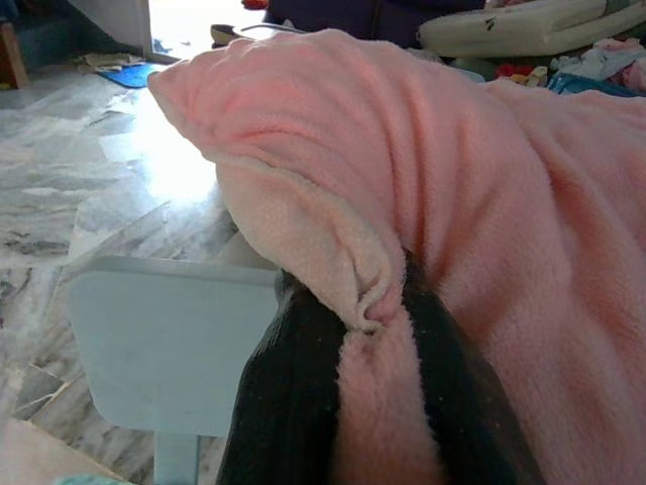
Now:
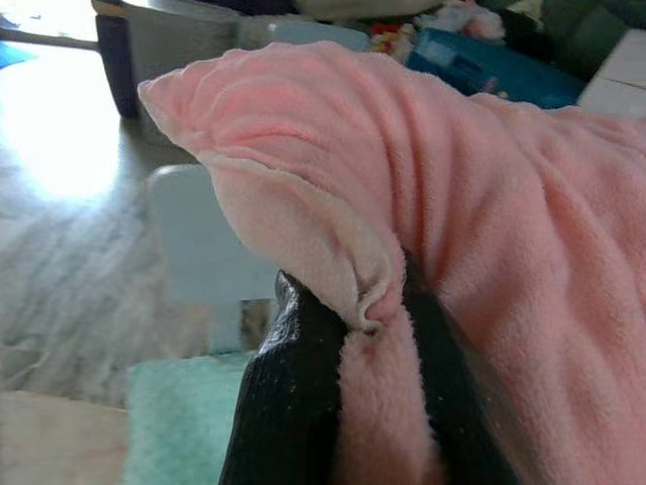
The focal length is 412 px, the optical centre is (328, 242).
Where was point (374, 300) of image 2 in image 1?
moved
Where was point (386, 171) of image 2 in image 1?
moved
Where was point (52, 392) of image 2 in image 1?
[55, 431]
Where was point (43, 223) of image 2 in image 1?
[115, 240]
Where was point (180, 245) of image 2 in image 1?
[106, 355]
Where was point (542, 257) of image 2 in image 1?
moved
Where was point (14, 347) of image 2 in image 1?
[42, 368]
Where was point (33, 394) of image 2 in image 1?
[37, 428]
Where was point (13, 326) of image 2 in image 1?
[48, 346]
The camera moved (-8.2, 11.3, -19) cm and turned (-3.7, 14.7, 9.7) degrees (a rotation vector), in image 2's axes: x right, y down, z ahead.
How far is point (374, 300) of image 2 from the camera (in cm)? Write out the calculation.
In image 1: it moved, so can't triangulate
Estimated depth: about 6.2 cm
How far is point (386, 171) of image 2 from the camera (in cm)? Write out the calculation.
In image 1: it moved, so can't triangulate
Estimated depth: about 9.8 cm
